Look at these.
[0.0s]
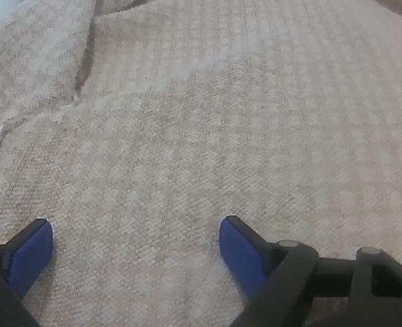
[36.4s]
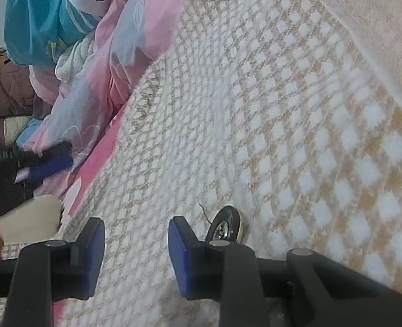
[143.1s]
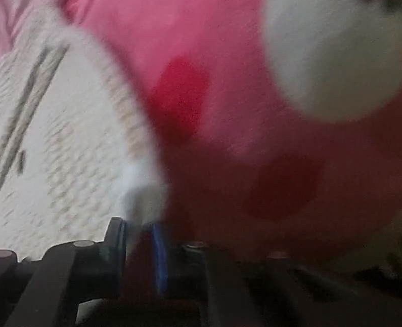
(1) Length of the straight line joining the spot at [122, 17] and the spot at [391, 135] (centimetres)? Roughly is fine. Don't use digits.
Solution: twenty-four centimetres
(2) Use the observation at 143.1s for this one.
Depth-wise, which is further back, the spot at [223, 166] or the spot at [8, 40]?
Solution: the spot at [8, 40]
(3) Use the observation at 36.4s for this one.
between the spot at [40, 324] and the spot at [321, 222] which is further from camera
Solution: the spot at [321, 222]
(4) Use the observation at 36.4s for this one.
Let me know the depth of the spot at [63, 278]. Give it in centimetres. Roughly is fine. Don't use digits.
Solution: nine centimetres
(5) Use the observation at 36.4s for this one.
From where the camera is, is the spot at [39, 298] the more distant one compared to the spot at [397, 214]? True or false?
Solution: false
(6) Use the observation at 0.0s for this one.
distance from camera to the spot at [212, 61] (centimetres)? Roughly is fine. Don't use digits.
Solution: twenty-three centimetres
